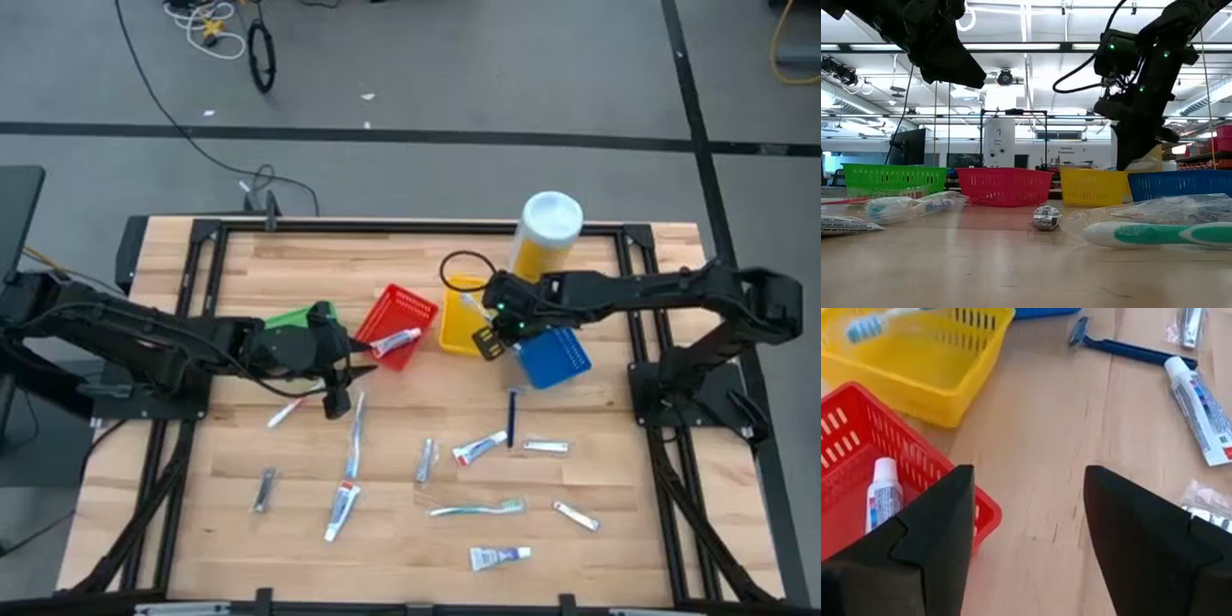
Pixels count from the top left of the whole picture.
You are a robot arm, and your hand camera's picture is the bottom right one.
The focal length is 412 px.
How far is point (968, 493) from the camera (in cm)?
9.3
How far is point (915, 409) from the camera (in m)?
0.324
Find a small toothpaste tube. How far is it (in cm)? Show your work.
Position in the image: (884, 495)
Opposite edges: (867, 495), (902, 495)
Size in the image = 902 - 867 = 35 px
Physical size ≈ 2.3 cm
Depth = focal length × physical size / size in the image = 412 × 2.3 / 35 = 27.1 cm
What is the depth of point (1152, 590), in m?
0.070
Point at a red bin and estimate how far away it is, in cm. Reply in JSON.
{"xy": [828, 482], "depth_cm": 30.2}
